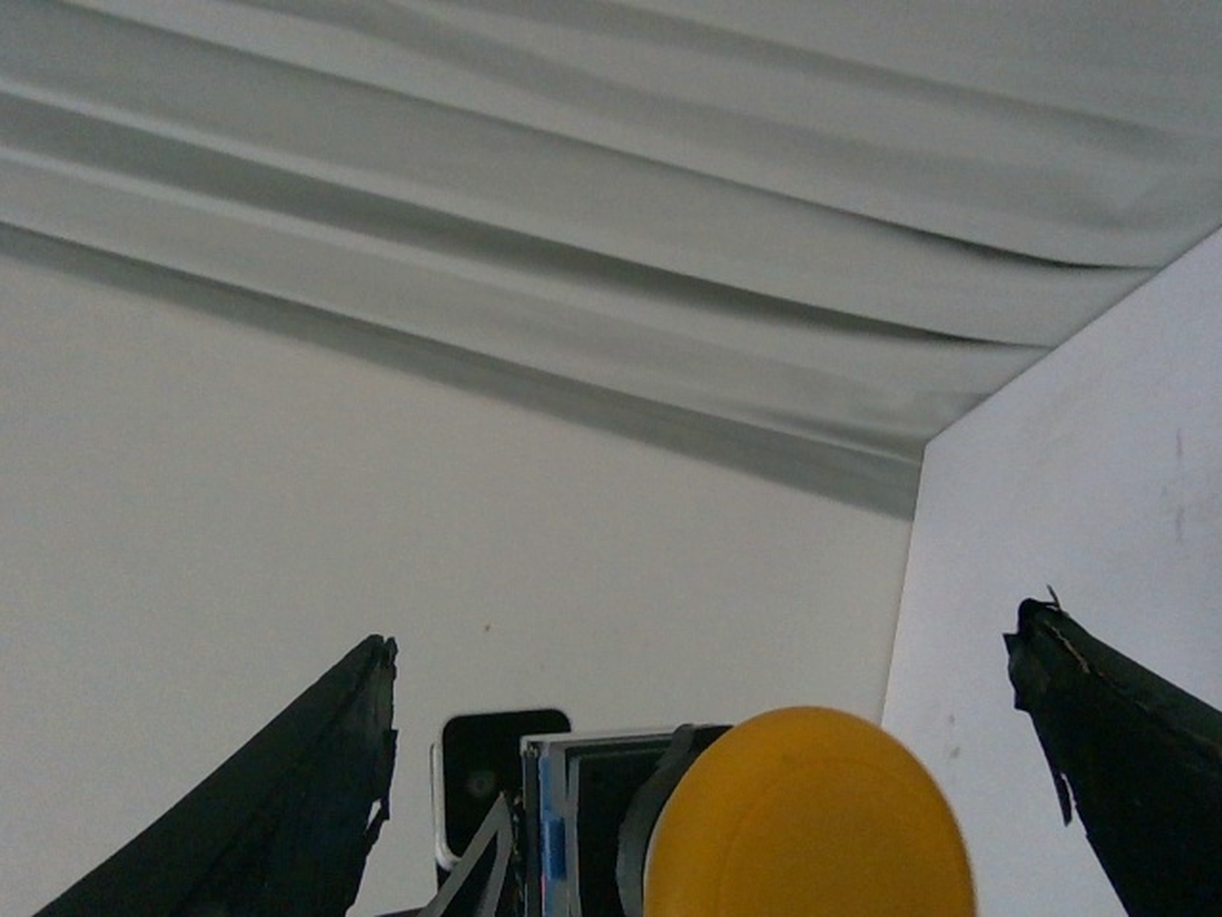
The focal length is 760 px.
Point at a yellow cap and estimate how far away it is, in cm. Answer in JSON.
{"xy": [810, 822], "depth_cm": 7.4}
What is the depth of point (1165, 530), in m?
0.453
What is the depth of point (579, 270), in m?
0.631
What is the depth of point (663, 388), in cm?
82.7
